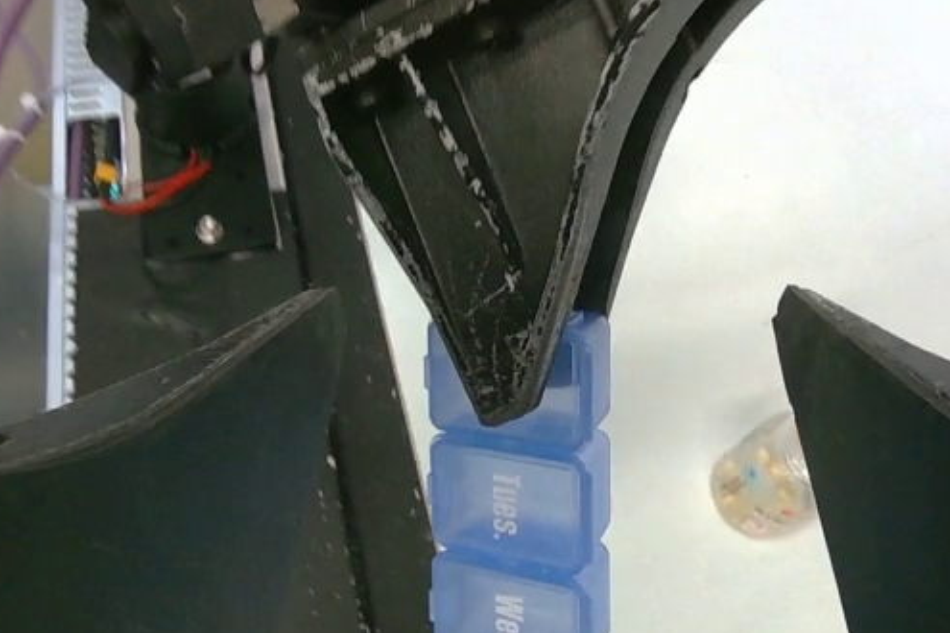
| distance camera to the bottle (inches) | 14.3 |
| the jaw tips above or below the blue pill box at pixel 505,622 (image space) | above |
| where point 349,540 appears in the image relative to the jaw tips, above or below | below |
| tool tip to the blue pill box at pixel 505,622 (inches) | 3.1 |
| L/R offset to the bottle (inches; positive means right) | 3.8 |
